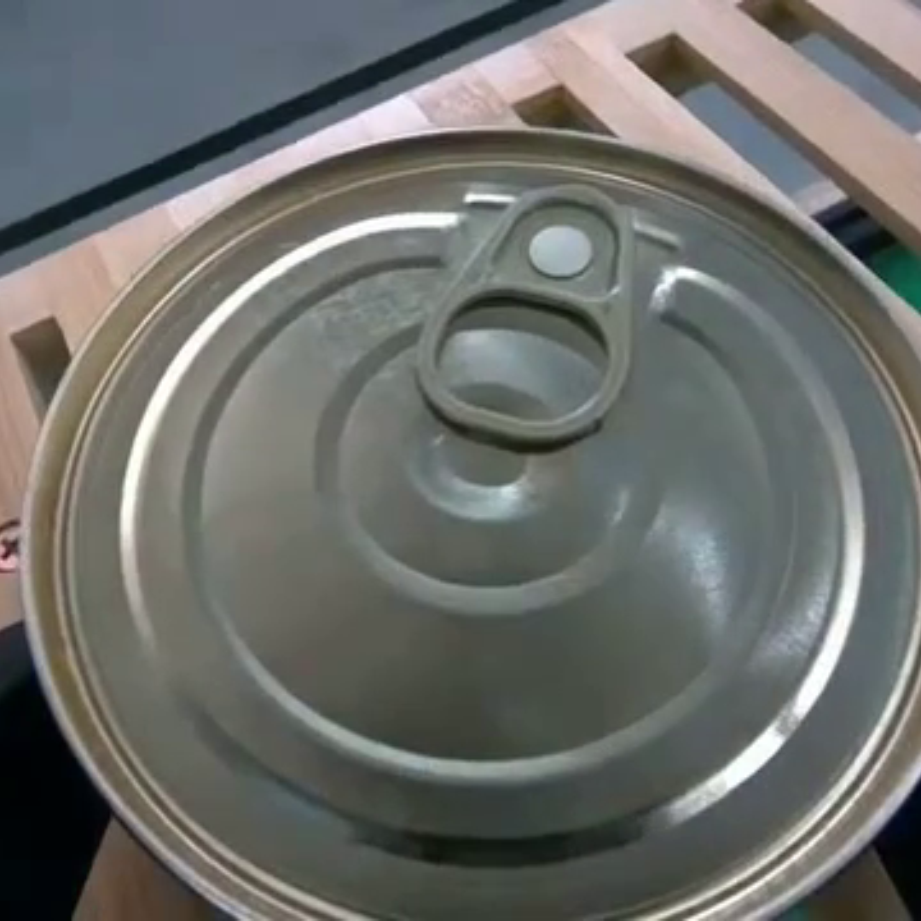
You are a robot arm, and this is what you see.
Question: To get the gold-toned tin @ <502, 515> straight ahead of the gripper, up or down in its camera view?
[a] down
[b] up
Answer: [b]

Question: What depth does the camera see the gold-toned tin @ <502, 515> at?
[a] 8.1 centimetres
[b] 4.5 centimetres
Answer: [a]

